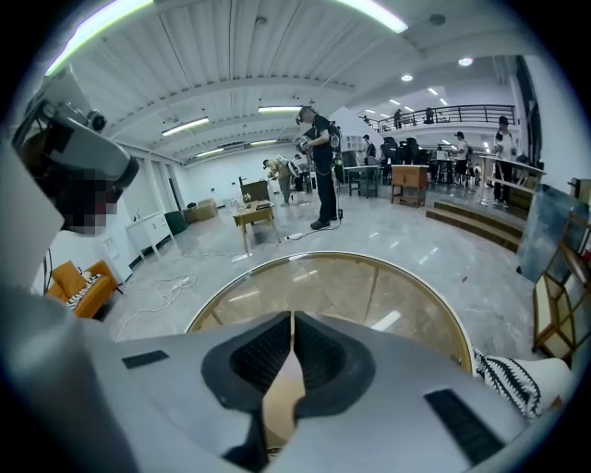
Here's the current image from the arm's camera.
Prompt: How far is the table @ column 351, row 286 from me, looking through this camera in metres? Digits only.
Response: 0.41

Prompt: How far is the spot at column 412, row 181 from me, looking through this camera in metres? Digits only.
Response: 1.90

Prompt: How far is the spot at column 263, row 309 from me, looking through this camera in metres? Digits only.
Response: 0.43

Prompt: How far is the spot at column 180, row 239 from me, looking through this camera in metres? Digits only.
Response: 2.66

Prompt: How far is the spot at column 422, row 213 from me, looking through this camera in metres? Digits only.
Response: 1.77

